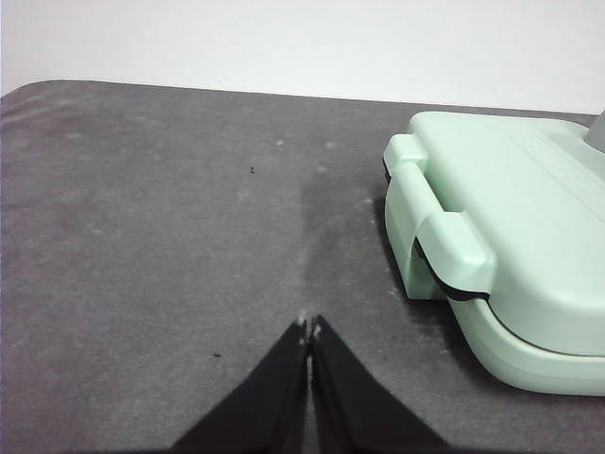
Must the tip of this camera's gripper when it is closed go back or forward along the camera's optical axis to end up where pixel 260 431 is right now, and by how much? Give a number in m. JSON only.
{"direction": "back", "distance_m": 0.053}

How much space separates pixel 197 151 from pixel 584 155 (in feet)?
1.209

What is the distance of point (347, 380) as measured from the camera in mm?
84

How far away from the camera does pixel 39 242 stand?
1.075 feet

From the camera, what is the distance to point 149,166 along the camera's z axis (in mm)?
442

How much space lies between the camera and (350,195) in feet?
1.399

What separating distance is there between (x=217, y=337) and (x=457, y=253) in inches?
5.89

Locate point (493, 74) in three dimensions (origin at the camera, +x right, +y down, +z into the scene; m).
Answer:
(0.296, -0.247, 0.695)

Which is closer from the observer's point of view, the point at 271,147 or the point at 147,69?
the point at 271,147

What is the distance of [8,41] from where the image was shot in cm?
61.5

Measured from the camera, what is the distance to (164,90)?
657 millimetres

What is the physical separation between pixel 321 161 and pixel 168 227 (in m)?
0.200

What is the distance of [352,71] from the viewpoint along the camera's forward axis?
0.675 m

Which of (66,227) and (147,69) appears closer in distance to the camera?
(66,227)

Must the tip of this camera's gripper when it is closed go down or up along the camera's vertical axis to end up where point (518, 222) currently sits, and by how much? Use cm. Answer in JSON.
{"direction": "up", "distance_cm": 3.2}

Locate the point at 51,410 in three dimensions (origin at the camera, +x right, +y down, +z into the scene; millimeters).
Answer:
(-131, 93, 218)

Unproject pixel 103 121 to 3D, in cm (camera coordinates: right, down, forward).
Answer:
(-25.4, -13.1, 53.3)

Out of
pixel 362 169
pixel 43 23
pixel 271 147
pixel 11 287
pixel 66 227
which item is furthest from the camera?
pixel 43 23

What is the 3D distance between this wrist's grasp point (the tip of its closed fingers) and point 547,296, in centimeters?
12.6

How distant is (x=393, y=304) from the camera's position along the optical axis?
0.989 ft

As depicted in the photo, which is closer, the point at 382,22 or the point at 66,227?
the point at 66,227

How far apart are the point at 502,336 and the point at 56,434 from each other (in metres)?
0.222

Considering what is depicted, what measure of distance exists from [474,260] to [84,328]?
229mm

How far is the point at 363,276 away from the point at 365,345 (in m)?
0.067

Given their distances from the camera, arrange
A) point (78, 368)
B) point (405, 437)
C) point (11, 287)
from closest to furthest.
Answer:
1. point (405, 437)
2. point (78, 368)
3. point (11, 287)

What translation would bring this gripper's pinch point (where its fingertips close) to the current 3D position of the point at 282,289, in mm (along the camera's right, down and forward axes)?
(-21, 15, 182)

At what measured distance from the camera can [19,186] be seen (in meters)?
0.391
